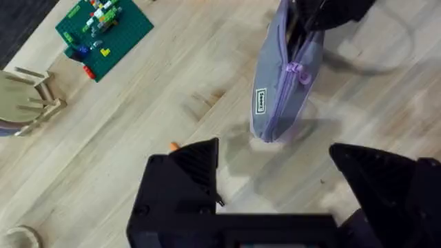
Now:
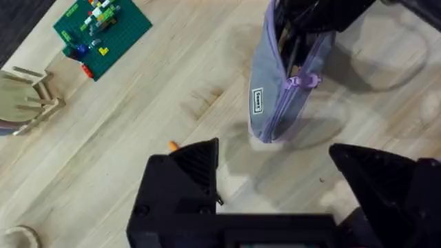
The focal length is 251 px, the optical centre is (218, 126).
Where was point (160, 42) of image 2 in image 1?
[161, 43]
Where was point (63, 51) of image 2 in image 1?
[65, 52]
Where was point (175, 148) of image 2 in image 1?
[175, 148]
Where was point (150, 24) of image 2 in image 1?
[151, 25]
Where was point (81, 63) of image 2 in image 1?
[83, 64]
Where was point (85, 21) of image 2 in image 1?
[87, 22]
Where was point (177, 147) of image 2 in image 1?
[177, 147]
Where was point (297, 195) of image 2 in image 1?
[297, 196]
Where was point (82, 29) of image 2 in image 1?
[84, 31]
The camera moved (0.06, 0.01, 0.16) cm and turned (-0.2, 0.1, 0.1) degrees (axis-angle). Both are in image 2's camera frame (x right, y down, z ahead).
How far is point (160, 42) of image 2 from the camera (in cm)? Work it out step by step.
Match in image 1: (161, 43)
Lens distortion: small
Corrected for the turn = (161, 43) rotated by (0.2, -0.1, -0.1) degrees = (160, 42)
Parallax in x = 160 − 160 = 0 px, too small to triangulate
Depth by eye ≈ 48.1 cm
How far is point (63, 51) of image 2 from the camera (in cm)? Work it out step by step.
Match in image 1: (65, 52)
Lens distortion: small
Corrected for the turn = (65, 52) rotated by (0.2, -0.1, -0.1) degrees = (64, 51)
Parallax in x = 64 − 63 = 1 px, too small to triangulate
Depth by eye ≈ 48.1 cm
